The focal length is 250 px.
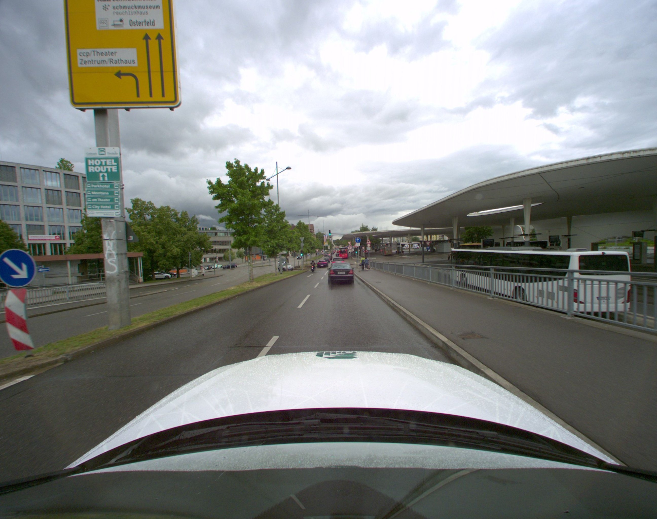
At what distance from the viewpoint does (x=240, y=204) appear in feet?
48.1

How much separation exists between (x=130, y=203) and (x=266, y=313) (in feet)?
121

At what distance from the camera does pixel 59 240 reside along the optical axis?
167ft

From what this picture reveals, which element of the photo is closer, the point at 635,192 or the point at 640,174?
the point at 640,174

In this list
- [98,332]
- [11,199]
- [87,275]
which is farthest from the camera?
[11,199]

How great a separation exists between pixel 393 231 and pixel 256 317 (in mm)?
69321

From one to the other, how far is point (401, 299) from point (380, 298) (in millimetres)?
1409

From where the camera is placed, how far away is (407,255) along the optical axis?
247ft

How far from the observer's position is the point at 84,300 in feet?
46.2

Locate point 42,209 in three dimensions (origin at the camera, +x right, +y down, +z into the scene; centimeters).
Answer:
(-5813, -951, 4923)

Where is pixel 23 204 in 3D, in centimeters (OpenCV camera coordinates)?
(-5949, -1020, 4720)

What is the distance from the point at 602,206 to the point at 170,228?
173 ft

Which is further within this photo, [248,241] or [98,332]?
[248,241]

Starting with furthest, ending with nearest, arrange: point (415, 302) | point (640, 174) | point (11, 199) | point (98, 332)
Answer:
point (11, 199) > point (640, 174) > point (415, 302) > point (98, 332)

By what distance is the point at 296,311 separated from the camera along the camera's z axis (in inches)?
290

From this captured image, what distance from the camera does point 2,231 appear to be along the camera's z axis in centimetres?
2738

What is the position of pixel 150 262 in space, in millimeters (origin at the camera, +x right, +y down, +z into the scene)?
(-25625, 670, 34453)

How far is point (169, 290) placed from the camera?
2151 cm

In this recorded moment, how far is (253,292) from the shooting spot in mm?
12316

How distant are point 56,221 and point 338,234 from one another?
5957cm

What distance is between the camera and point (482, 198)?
19.5 metres

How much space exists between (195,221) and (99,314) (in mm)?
38190

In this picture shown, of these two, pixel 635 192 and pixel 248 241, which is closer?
pixel 248 241
